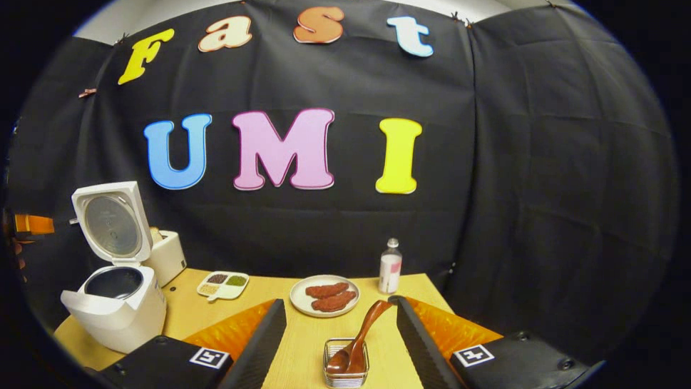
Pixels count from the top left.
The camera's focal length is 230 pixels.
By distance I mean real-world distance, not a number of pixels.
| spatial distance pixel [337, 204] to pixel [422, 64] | 74.7 centimetres |
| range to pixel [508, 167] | 70.5 centimetres |
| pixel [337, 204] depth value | 79.4 centimetres |
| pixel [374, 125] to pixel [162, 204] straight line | 90.3 centimetres |
